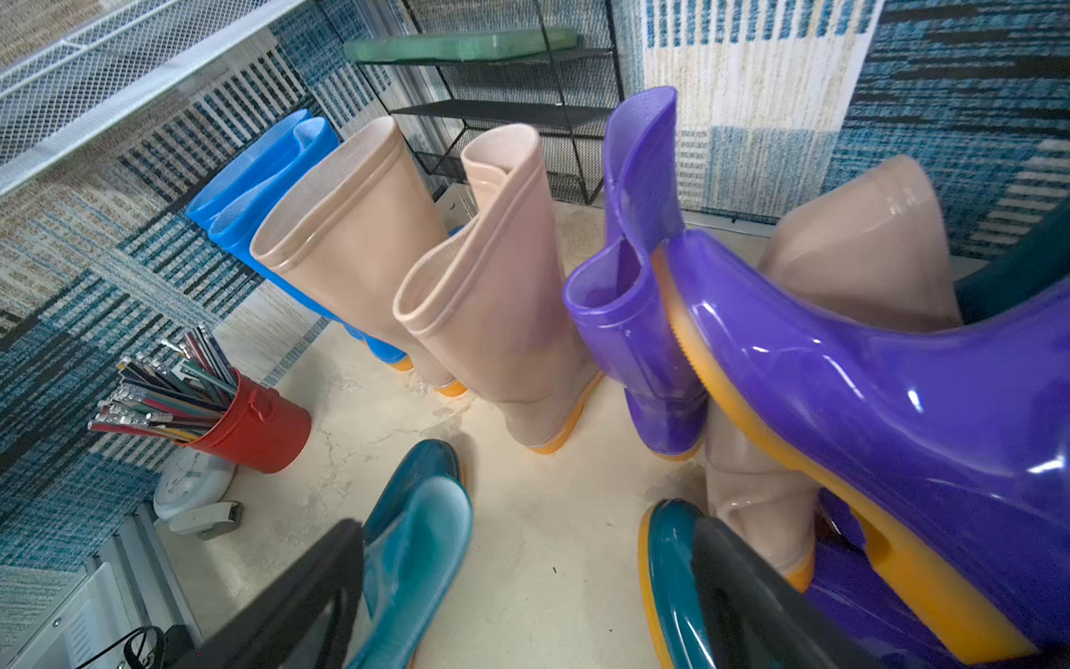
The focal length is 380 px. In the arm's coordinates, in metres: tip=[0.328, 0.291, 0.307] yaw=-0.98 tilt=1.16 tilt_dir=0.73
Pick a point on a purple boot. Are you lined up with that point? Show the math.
Purple boot: at (611, 289)
Spot straight below the gripper: (630, 621)
Offset right in the image: about 0.029 m, ignoring height (the point only appears left of the landing spot because of the viewpoint)
Offset up in the image: about 0.104 m
Image right, in the arm's axes = (cos(yaw), sin(yaw)) = (cos(-0.98), sin(-0.98)) = (0.557, -0.830)
Image up, in the arm's axes = (-sin(yaw), cos(yaw)) = (0.830, 0.557)
Move = offset right * image right + offset up * image up = 0.029 * (0.557, -0.830) + 0.104 * (0.830, 0.557) = (0.102, 0.034) m
Goal = tip + move = (0.328, 0.291) + (0.102, 0.034) = (0.430, 0.325) m
Distance to move = sqrt(0.102^2 + 0.034^2) = 0.108 m
Lined up (within 0.02 m)? 0.108 >= 0.02, so no
